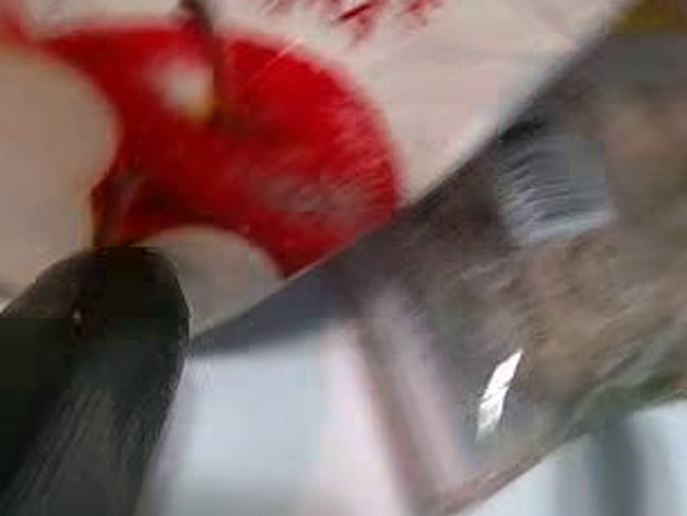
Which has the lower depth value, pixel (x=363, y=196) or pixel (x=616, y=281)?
pixel (x=363, y=196)
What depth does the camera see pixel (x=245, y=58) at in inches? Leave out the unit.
3.5
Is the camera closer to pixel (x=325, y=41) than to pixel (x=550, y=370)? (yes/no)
yes
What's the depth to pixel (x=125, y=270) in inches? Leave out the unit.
3.6
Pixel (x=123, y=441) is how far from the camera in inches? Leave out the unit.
3.3
